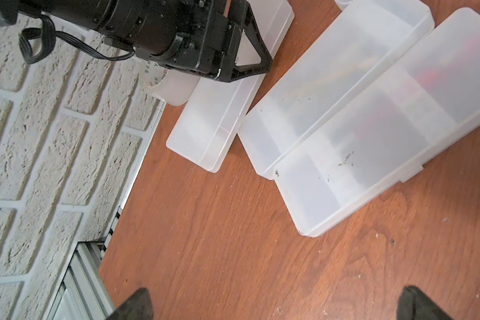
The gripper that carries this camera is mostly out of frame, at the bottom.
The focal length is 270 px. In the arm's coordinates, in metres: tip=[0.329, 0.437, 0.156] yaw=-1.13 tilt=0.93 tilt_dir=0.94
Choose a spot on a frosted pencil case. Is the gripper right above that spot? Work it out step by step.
Frosted pencil case: pixel (215, 119)
Spot straight below the gripper: (382, 272)
Offset right in the picture ~ -0.163 m
Offset up in the picture ~ 0.147 m
Picture right, in the arm's axes = (cos(yaw), sin(yaw)) = (cos(-1.13), sin(-1.13)) = (0.427, -0.904)
Picture up, in the arm's axes = (-sin(yaw), cos(yaw)) = (0.904, 0.427)
Move = offset right * picture right + offset up * picture up = -0.163 * (0.427, -0.904) + 0.147 * (0.904, 0.427) = (0.063, 0.210) m
Target = tip + move = (0.329, 0.437) + (0.063, 0.210) = (0.392, 0.647) m
Length of the move = sqrt(0.063**2 + 0.210**2) = 0.219 m
Lined up (within 0.02 m)? 0.219 >= 0.02, so no
